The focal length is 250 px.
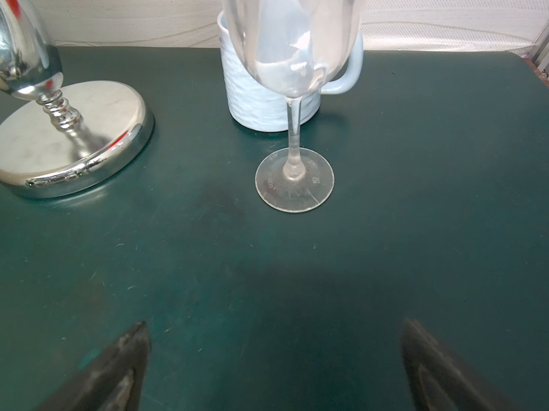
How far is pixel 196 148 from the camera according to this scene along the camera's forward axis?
0.263 metres

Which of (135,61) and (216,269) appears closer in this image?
(216,269)

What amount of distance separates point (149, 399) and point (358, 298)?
13.7 centimetres

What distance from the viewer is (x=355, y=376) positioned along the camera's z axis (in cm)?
15.1

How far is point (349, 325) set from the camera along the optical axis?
165 mm

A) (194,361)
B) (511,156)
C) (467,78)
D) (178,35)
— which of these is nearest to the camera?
(194,361)

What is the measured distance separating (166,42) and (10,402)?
44.9cm

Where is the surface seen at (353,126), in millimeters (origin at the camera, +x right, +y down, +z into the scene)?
(86, -80, 272)

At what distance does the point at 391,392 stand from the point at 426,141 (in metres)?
0.212

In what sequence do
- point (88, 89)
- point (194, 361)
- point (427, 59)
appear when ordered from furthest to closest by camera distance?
1. point (427, 59)
2. point (88, 89)
3. point (194, 361)

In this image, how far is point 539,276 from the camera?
0.585ft

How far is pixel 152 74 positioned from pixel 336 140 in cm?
27.7

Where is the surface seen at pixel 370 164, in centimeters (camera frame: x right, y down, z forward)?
(9.1, -3.7, 24.1)

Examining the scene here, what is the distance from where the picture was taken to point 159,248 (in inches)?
7.87

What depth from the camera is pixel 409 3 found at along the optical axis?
1.073 feet

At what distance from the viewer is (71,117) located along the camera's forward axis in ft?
0.800

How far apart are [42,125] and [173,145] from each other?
133 millimetres

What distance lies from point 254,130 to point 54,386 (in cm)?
24.0

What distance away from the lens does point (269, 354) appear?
15.8 cm

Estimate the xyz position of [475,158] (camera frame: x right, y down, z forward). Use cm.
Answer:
(19.1, -4.3, 24.2)

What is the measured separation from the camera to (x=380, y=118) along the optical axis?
0.278m

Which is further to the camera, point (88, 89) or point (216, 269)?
point (88, 89)

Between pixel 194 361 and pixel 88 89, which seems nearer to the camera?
pixel 194 361
